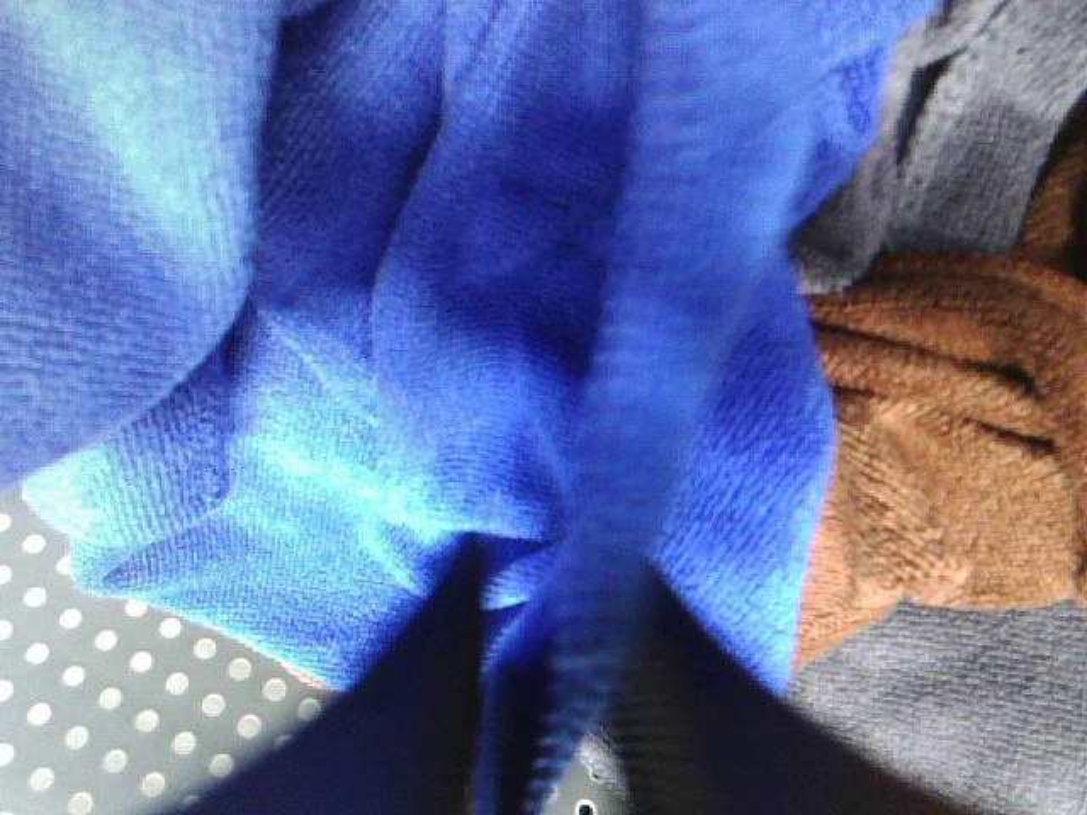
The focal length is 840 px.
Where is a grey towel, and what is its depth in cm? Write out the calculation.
Pixel: (985, 153)
Edge pixels: (884, 112), (1032, 191)
Apparent size = sqrt((1032 - 884)^2 + (191 - 112)^2) = 168 px
True size ≈ 2.6 cm
Distance from the camera = focal length * true size / apparent size = 840 * 2.6 / 168 = 13.0 cm
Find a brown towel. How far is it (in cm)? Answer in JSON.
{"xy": [951, 442], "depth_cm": 13.6}
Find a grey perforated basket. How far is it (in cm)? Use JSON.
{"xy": [85, 715], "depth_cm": 19.2}
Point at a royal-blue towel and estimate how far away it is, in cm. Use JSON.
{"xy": [444, 306], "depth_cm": 12.8}
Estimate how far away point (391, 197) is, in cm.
12.4
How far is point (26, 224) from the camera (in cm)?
8.3
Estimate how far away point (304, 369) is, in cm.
14.2
